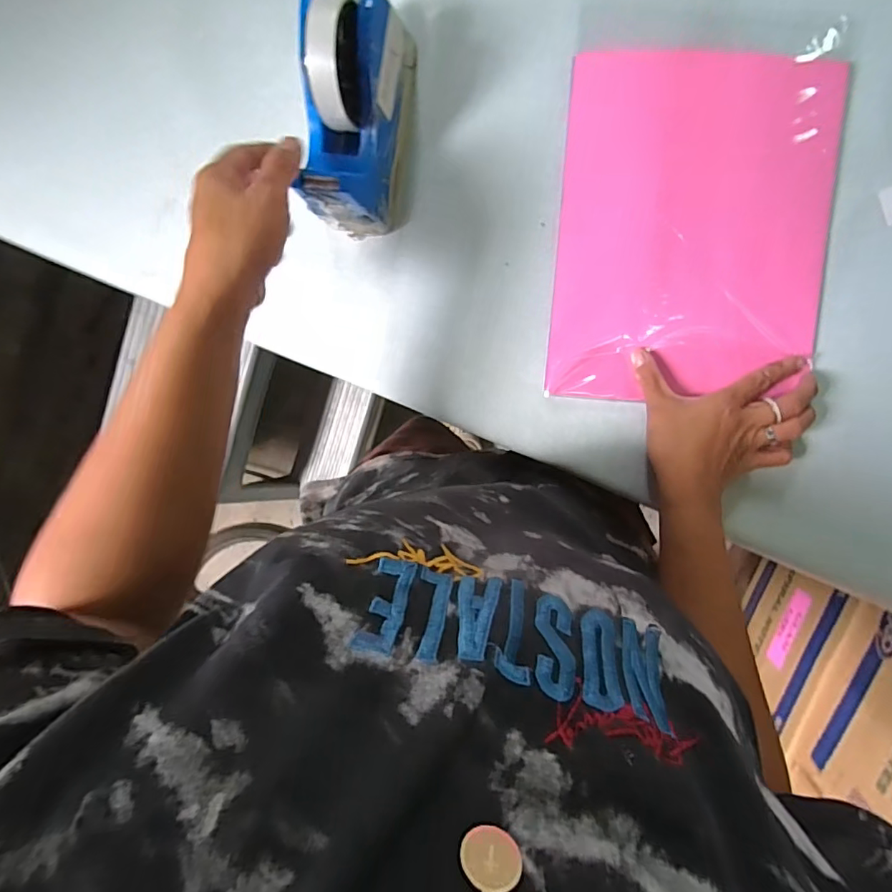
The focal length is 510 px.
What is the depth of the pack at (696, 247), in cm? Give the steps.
Endpoints: (696, 50), (696, 394)
Real span ≈ 28.2 cm
Span in pixels = 394 - 50 = 344 px
Distance from the camera = focal length × real span / span in pixels = 510 × 28.2 / 344 = 41.8 cm
